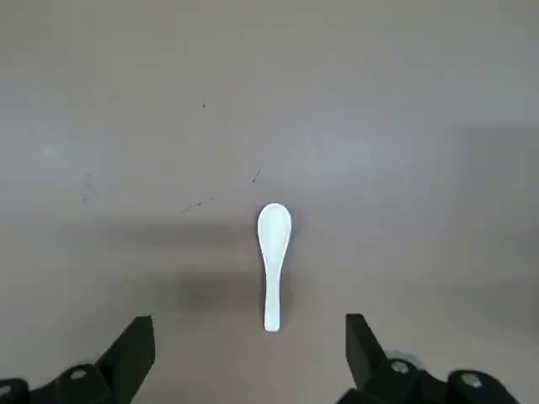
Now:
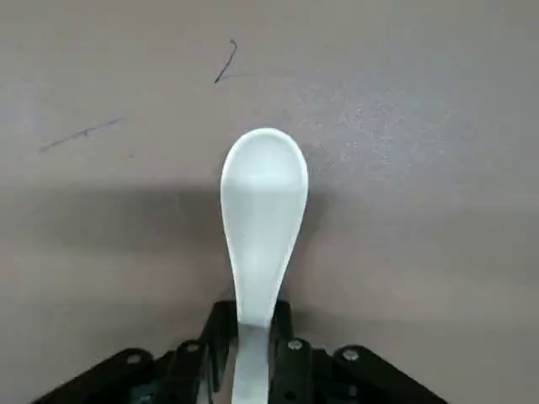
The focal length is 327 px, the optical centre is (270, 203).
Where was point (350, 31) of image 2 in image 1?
[305, 161]
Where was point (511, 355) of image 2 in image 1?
[378, 291]
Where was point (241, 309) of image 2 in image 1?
[267, 275]
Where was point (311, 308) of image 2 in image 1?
[294, 274]
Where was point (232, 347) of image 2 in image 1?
[262, 291]
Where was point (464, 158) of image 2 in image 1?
[354, 210]
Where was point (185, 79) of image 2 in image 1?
[239, 182]
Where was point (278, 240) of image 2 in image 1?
[279, 246]
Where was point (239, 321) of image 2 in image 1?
[267, 279]
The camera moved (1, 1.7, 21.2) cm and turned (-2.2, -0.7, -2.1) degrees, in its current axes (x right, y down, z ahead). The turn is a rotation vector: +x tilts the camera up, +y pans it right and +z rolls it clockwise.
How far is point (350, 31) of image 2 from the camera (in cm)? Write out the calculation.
Same point in image 1: (305, 161)
Lens distortion: small
Without the rotation = (305, 161) rotated by (2.2, 0.7, 2.1) degrees = (311, 149)
Shift in y = 149 - 31 = 118 px
Pixels from centre = 149 - 203 = -54 px
Depth = (focal length × move down - pixels from centre × move ahead) / shift = (327 × 1.7 - (-54) × 21.2) / 118 = (555.9 - (-1144.8)) / 118 = 1700.7 / 118 = 14.4 cm
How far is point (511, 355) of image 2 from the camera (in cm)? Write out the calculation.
Same point in image 1: (378, 291)
Lens distortion: small
Without the rotation = (378, 291) rotated by (2.2, 0.7, 2.1) degrees = (378, 282)
Shift in x = 378 - 511 = -133 px
Pixels from centre = 378 - 270 = 108 px
Depth = (focal length × move right - pixels from centre × move ahead) / shift = (327 × 1 - 108 × 21.2) / (-133) = (327 - 2289.6) / (-133) = -1962.6 / (-133) = 14.8 cm
